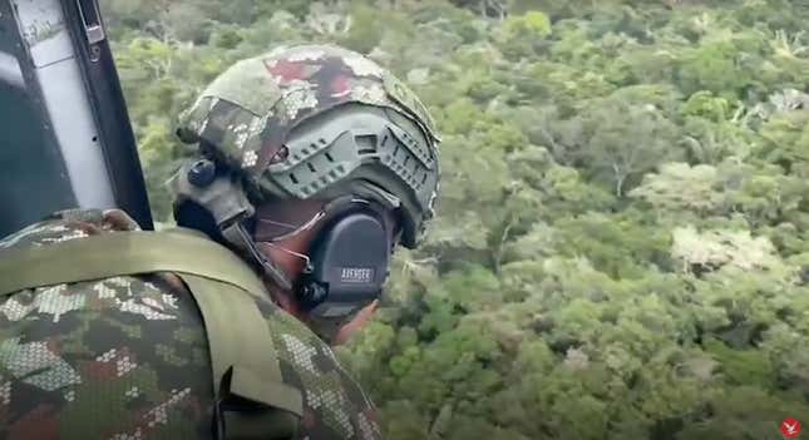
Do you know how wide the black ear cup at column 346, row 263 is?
Approximately 0.08 metres.

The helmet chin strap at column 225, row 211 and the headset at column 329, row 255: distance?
About 0.11 metres, straight-line.

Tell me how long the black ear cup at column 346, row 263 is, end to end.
Maybe 0.11 metres.

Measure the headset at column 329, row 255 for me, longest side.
Roughly 0.23 metres at its longest.

